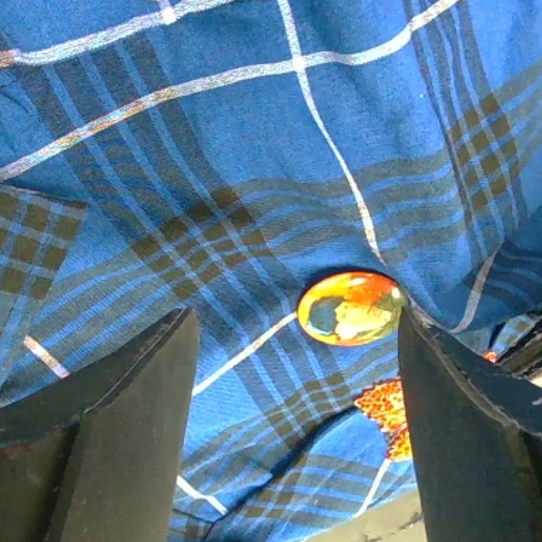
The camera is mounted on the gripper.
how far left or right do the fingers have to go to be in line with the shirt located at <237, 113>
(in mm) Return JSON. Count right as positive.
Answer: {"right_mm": -19}
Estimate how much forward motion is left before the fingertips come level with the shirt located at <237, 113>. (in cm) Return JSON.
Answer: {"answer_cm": 6.6}
